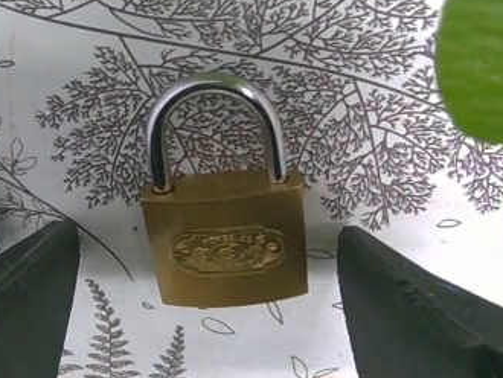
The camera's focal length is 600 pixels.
Query: sideways move needed to align with the small brass padlock located at (227, 238)? (in millimetres)
Result: For the small brass padlock located at (227, 238): 5 millimetres to the right.
